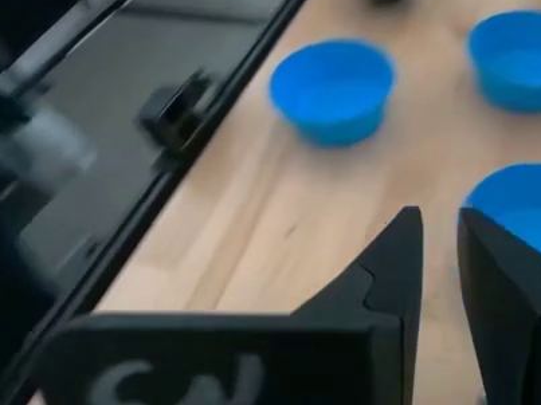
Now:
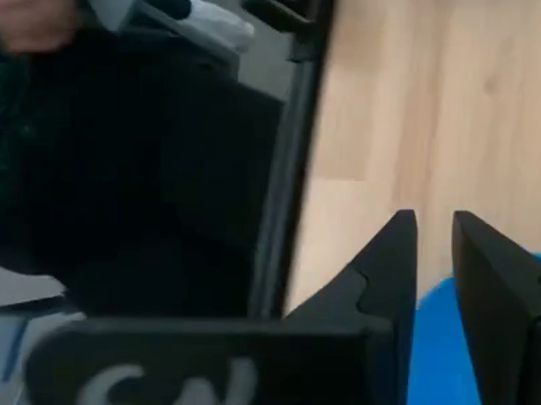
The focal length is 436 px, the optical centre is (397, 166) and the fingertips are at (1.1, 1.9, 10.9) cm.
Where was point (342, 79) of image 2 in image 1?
[189, 195]
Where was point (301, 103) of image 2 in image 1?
[148, 202]
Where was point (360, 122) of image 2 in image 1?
[190, 230]
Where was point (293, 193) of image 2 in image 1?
[107, 271]
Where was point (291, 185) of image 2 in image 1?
[109, 264]
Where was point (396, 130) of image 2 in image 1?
[215, 243]
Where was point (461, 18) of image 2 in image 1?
[286, 185]
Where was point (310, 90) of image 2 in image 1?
[162, 194]
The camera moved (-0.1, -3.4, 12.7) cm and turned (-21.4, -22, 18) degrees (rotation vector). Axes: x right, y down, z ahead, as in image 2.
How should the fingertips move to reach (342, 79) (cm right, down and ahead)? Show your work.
Match in image 1: (189, 195)
Lens distortion: small, but there's too little parallax to triangulate reliably
Estimated depth ≈ 30.2 cm
Right of the camera = (x − centre x) × depth ÷ focal length = (342 − 397) × 30.2 ÷ 436 = -3.8 cm
Down from the camera = (y − centre y) × depth ÷ focal length = (79 − 166) × 30.2 ÷ 436 = -6.0 cm
From the fingertips = (right, down, depth) − fingertips = (-3.8, -6.0, 30.2) − (1.1, 1.9, 10.9) = (-4.9, -7.9, 19.3) cm
Between the fingers? no
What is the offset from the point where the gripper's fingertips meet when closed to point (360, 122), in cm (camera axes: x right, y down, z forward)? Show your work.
Match in image 1: (190, 230)
Lens distortion: small, but there's too little parallax to triangulate reliably
Estimated depth ≈ 28.3 cm
Right of the camera = (x − centre x) × depth ÷ focal length = (360 − 397) × 28.3 ÷ 436 = -2.4 cm
Down from the camera = (y − centre y) × depth ÷ focal length = (122 − 166) × 28.3 ÷ 436 = -2.9 cm
From the fingertips = (right, down, depth) − fingertips = (-2.4, -2.9, 28.3) − (1.1, 1.9, 10.9) = (-3.5, -4.8, 17.4) cm
Between the fingers? no
